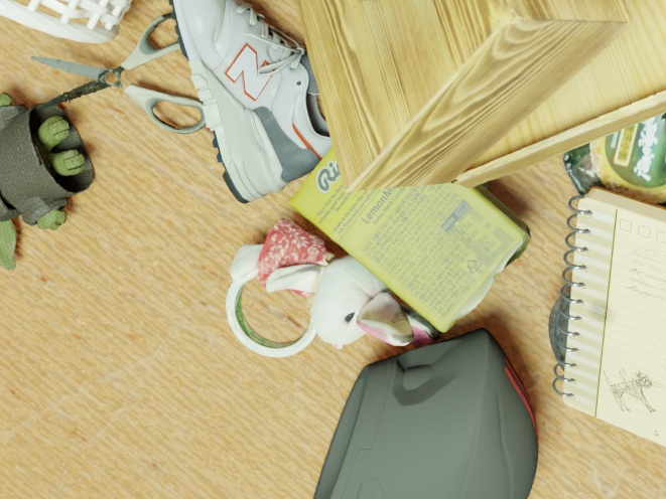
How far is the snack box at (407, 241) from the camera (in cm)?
78.4
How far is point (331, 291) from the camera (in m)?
0.778
